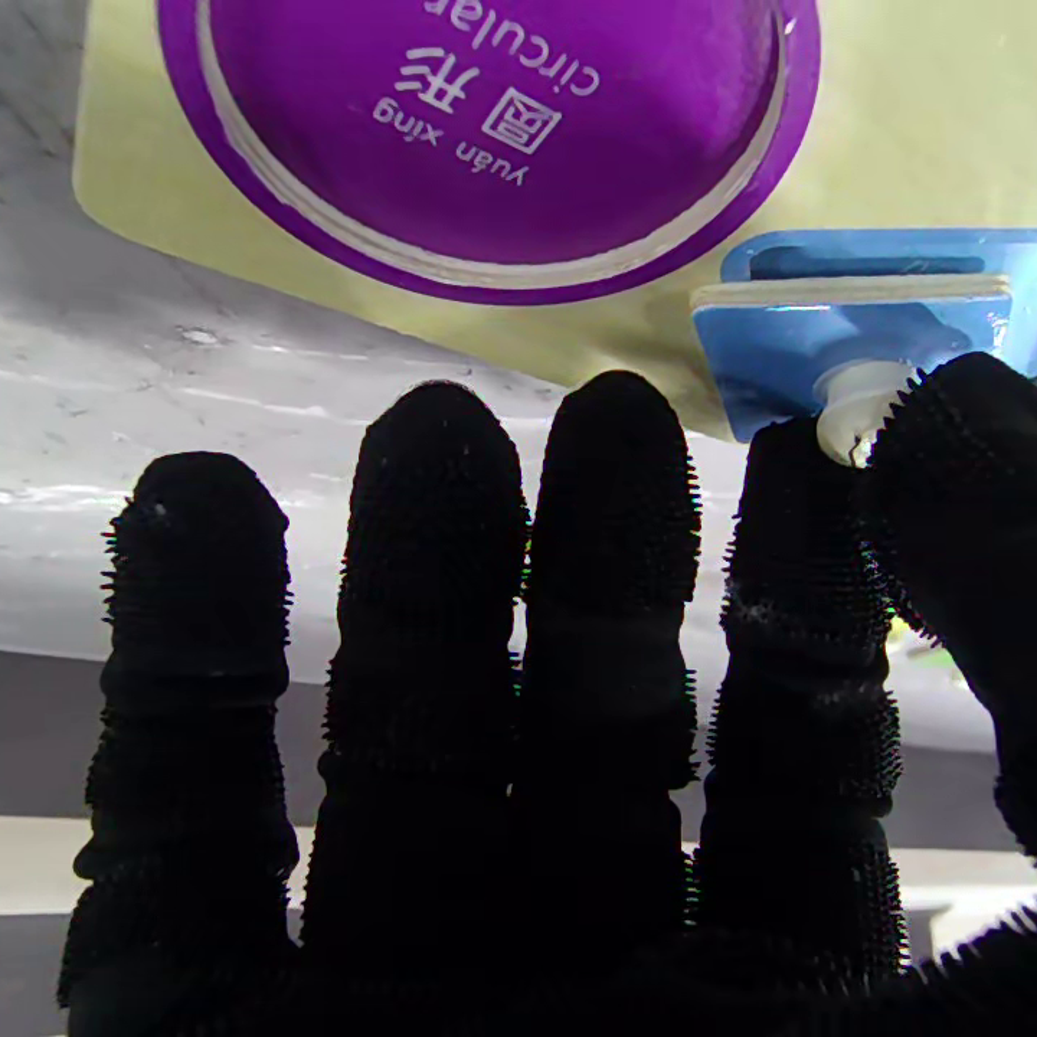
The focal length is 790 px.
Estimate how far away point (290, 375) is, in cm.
11.3
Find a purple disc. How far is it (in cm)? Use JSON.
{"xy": [510, 149], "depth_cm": 6.9}
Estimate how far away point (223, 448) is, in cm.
13.7
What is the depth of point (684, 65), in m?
0.060
